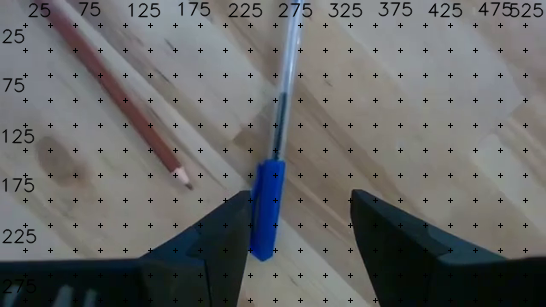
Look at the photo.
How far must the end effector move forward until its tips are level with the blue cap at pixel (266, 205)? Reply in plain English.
Looks like 2.2 centimetres.

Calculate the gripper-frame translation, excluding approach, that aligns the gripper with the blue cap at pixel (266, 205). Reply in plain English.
Roughly 1.6 centimetres left and 1.5 centimetres down.

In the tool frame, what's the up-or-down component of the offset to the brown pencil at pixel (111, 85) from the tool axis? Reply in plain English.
Shift 3.9 centimetres up to line up.

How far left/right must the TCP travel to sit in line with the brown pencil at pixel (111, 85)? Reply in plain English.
Around 9.6 centimetres left.

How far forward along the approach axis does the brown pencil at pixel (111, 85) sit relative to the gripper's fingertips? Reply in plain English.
Roughly 4.8 centimetres ahead of the tips.

